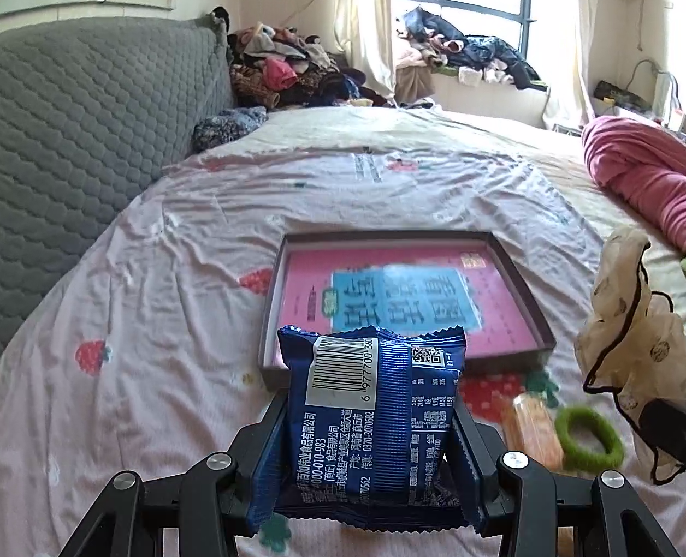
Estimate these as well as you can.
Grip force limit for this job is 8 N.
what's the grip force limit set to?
It's set to 8 N.

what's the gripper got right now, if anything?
It's holding a blue packet with a barcode on it.

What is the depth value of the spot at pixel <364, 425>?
9.4 cm

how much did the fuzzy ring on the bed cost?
can't tell from the photo

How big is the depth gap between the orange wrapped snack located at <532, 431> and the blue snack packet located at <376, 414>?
12.8 cm

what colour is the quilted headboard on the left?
It's grey.

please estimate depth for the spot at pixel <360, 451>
8.9 cm

